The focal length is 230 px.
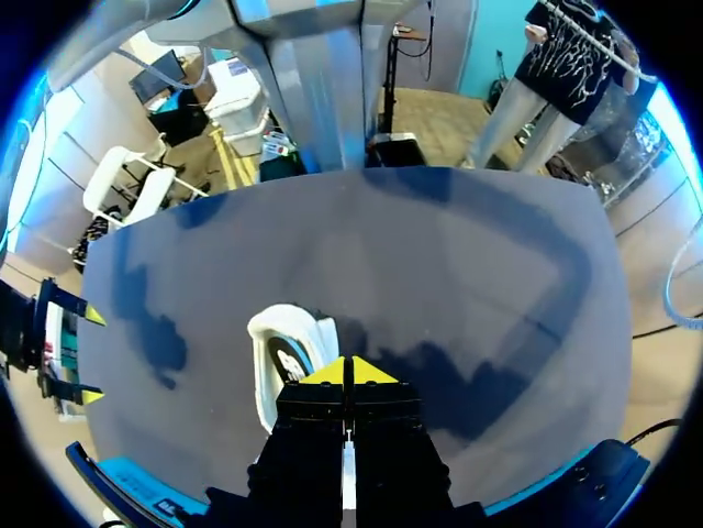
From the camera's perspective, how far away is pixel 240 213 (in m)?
0.376

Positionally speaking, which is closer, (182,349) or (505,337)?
(505,337)

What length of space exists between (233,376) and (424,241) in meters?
0.354

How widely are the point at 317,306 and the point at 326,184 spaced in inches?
8.17

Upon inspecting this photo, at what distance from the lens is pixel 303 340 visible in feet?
0.691

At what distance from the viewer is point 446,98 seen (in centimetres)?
160.5

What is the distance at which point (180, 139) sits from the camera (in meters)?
1.669

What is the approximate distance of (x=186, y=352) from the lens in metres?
0.303

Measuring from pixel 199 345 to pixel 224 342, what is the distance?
55 millimetres

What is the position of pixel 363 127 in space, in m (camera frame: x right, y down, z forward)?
(0.042, -0.453, 0.643)

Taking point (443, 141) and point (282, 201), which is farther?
point (443, 141)

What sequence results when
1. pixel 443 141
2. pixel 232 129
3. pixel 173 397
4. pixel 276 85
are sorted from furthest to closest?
pixel 443 141 → pixel 232 129 → pixel 276 85 → pixel 173 397

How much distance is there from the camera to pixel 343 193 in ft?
1.220

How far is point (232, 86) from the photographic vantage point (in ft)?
3.659

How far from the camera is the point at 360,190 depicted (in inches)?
14.62

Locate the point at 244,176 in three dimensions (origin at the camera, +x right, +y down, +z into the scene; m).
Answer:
(-0.733, -0.643, 1.409)

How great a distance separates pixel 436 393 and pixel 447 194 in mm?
315

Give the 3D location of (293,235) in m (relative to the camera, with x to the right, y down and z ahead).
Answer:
(-0.087, -0.052, 0.353)

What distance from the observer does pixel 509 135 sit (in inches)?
33.16

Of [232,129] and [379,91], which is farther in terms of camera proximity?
[232,129]

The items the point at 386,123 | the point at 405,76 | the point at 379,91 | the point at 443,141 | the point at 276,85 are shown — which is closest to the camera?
the point at 276,85

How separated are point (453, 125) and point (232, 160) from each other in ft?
5.726

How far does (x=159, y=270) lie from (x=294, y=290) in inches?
12.22
